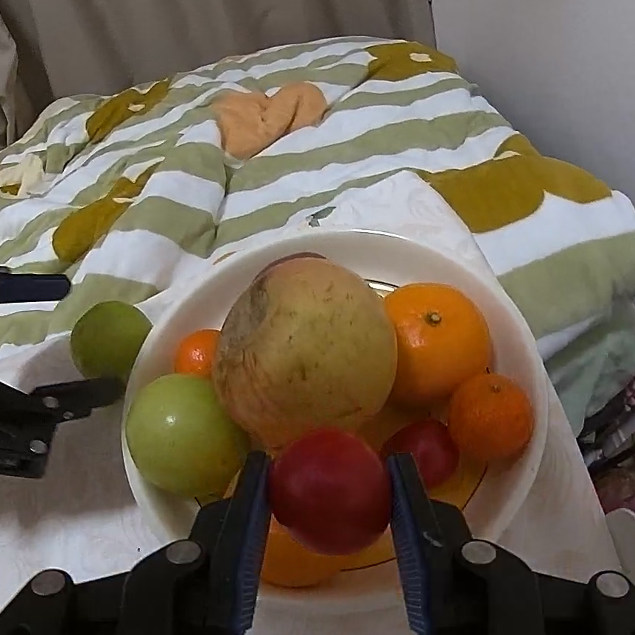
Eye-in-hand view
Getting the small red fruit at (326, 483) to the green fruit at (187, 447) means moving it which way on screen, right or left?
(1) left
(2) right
1
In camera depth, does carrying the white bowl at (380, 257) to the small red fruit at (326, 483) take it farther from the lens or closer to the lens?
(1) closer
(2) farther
1
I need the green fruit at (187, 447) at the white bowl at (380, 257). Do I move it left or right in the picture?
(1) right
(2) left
1
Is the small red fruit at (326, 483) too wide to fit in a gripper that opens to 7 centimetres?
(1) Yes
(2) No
2
